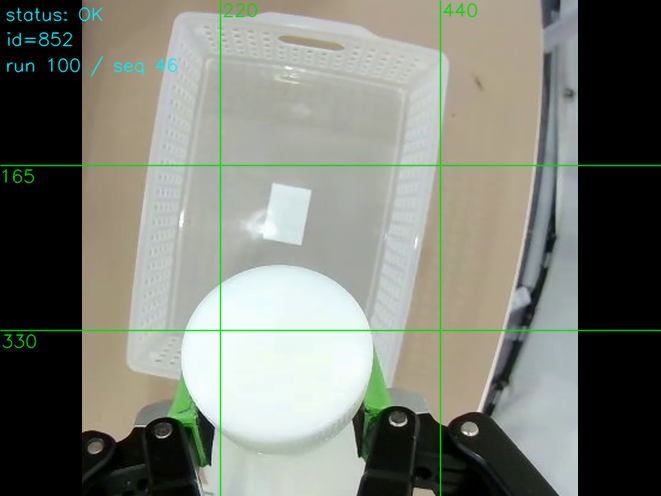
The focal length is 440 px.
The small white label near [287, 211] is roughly 1.4 in across.
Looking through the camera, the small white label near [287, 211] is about 15.2 in away.
